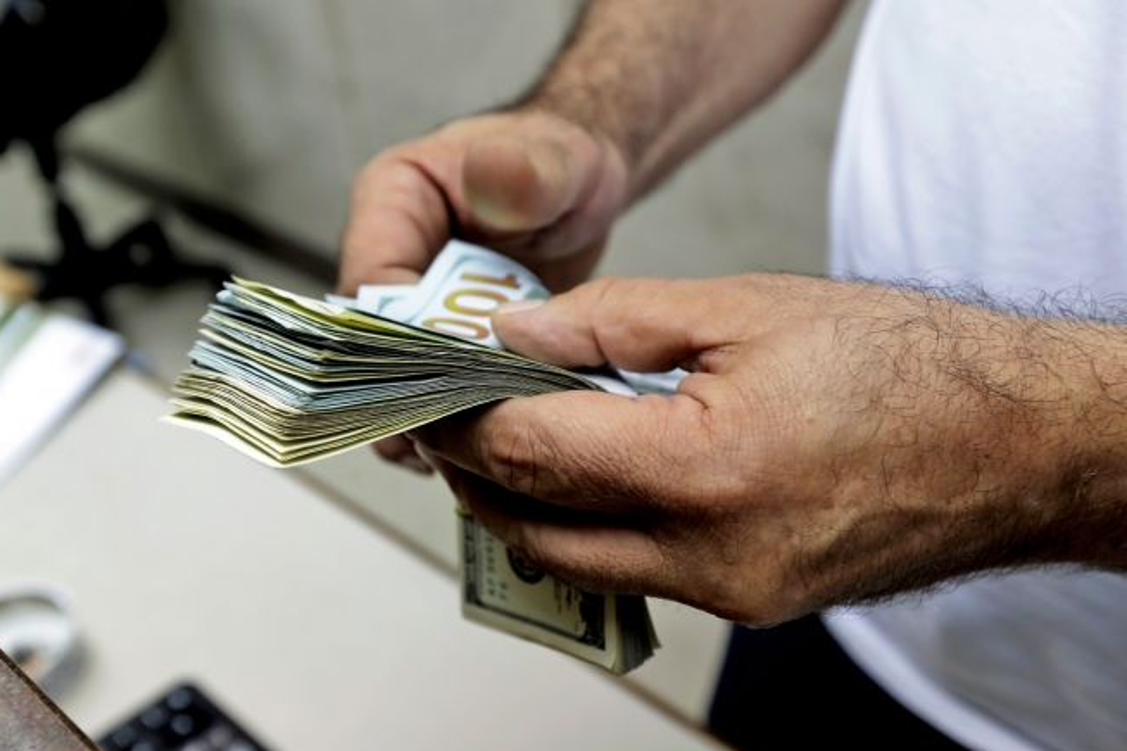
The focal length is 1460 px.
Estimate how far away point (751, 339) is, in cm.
41.0
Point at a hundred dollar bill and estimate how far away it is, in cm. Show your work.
Pixel: (549, 605)
Opposite edges: (459, 560), (651, 655)
Span in the image = √((651 − 459)² + (655 − 560)²) = 214 px
Real span ≈ 7.0 cm
Depth = focal length × real span / span in the image = 1460 × 7.0 / 214 = 47.8 cm
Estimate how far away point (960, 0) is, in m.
0.52
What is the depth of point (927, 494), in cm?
40.3
